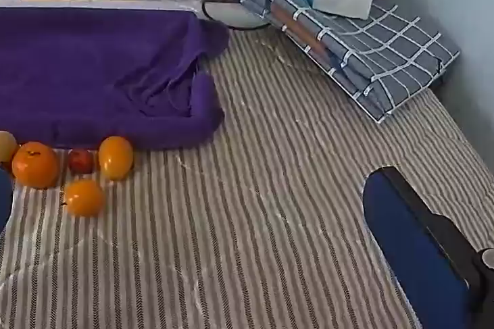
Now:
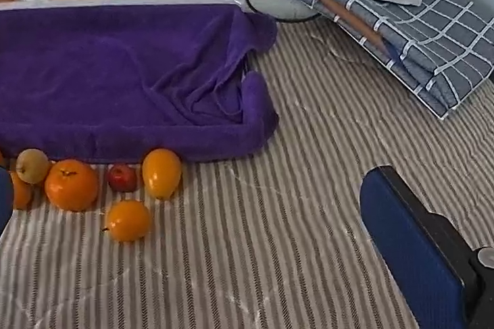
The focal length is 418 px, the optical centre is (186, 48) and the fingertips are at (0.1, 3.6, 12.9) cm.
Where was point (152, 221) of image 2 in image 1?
[105, 199]
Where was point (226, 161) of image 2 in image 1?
[174, 150]
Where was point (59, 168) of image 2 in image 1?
[24, 149]
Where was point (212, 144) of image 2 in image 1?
[162, 134]
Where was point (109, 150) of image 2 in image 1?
[70, 137]
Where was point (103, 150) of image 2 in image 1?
[64, 136]
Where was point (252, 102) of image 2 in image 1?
[200, 99]
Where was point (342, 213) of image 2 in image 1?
[278, 202]
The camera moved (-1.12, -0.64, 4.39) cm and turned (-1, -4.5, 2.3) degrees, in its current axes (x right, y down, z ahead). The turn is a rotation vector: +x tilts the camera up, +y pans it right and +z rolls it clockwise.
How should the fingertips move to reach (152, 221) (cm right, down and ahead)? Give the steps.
In image 1: (105, 199)
Lens distortion: large, but it has little effect on this depth
With the camera's turn undone = (105, 199) rotated by (1, 4.5, -2.3) degrees = (145, 192)
Disparity in y = 192 − 221 = -29 px
Pixels from centre = 192 − 48 = 144 px
Depth = (focal length × move down − pixels from centre × move ahead) ÷ disparity = (418 × (-0.64) − 144 × 4.39) ÷ (-29) = (-267.52 − 632.16) ÷ (-29) = -899.68 ÷ (-29) = 31.0 cm
Right of the camera ≈ -2.7 cm
Down from the camera ≈ 13.7 cm
From the fingertips = (right, down, depth) − fingertips = (-2.7, 13.7, 31.0) − (0.1, 3.6, 12.9) = (-2.8, 10.1, 18.1) cm
Would the fingertips close on that exact spot? no
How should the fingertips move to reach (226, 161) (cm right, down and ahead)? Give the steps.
In image 1: (174, 150)
Lens distortion: too large to triangulate
Depth by eye ≈ 35.2 cm
Right of the camera ≈ 3.4 cm
Down from the camera ≈ 9.8 cm
From the fingertips = (right, down, depth) − fingertips = (3.4, 9.8, 35.2) − (0.1, 3.6, 12.9) = (3.3, 6.2, 22.3) cm
Would the fingertips close on that exact spot? no
